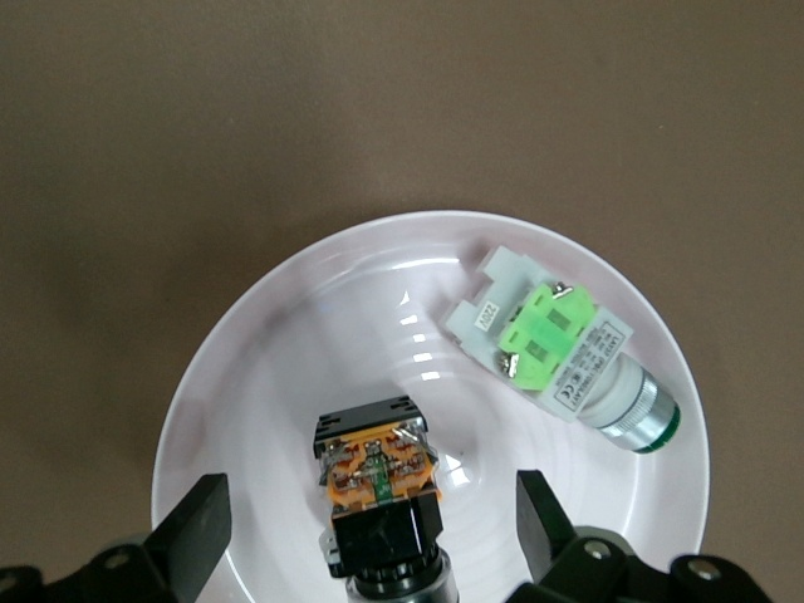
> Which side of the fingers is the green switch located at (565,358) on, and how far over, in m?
It's 0.059 meters to the right.
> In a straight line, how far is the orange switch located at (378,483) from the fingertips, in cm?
2.2 centimeters away.
